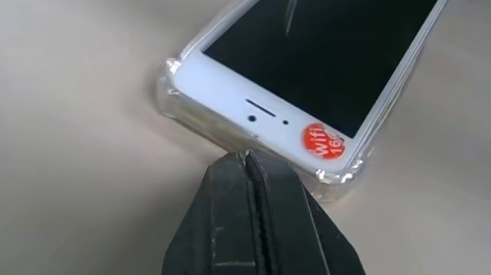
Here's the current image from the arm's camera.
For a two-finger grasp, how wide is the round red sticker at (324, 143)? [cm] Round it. roughly 1 cm
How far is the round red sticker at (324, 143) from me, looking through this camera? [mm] It's roughly 107 mm from the lens.
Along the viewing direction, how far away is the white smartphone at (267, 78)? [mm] It's 118 mm away.
